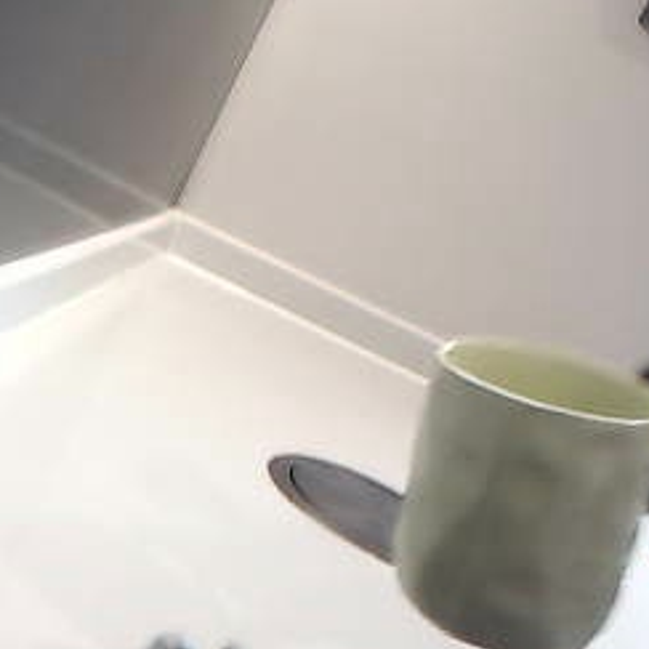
### For the shortest reach from an image edge to the mug, should the arm enter from the left or right edge?
right

### From the camera's view, which way should the dark round disc not be slid if it is meant to get closer to the mug sideways: left or right?
left

### If the mug were put where the dark round disc is and the dark round disc where the mug is, would the dark round disc be moving away from the camera?
no

